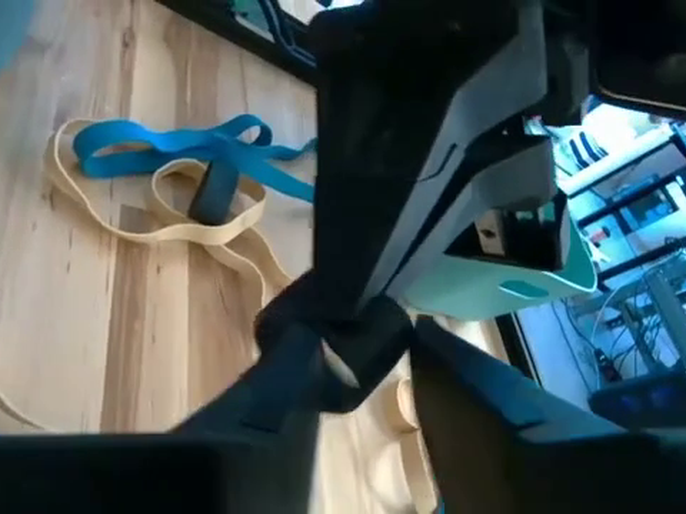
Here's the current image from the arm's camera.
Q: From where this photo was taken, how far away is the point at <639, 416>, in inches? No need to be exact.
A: 100
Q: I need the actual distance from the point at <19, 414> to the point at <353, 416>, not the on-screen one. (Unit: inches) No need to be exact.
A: 8
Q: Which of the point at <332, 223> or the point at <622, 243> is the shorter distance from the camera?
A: point at <332, 223>
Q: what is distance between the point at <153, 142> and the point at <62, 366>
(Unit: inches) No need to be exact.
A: 6
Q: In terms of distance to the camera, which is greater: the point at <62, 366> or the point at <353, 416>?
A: point at <353, 416>
